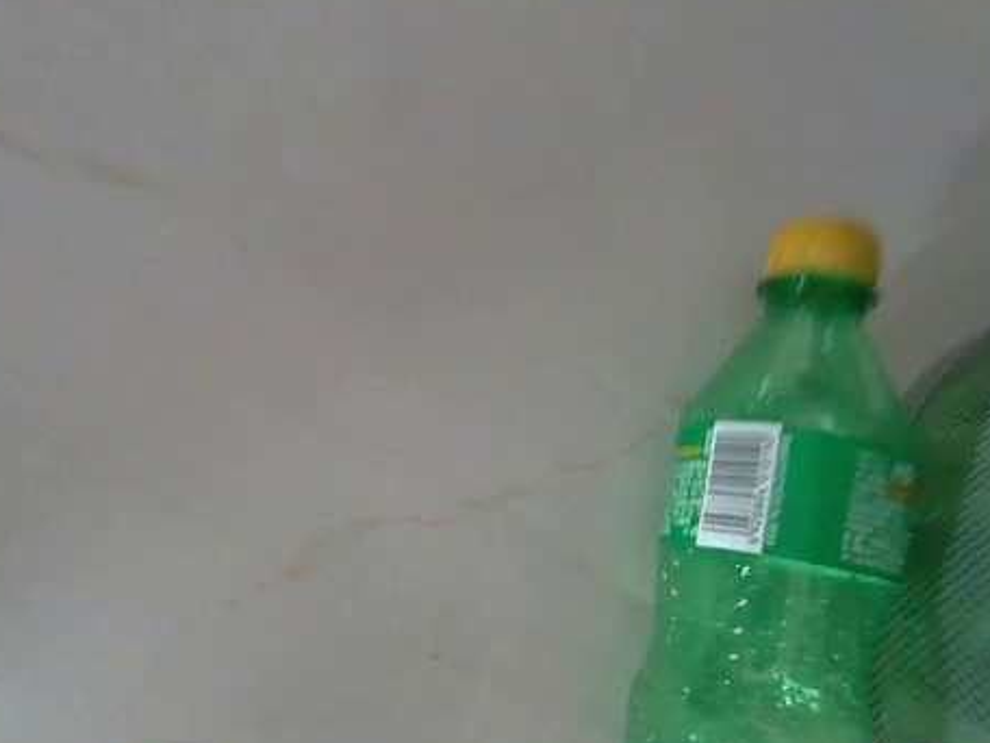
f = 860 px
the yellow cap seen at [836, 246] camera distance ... 22.8 cm
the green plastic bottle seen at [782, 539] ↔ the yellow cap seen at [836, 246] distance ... 8.5 cm
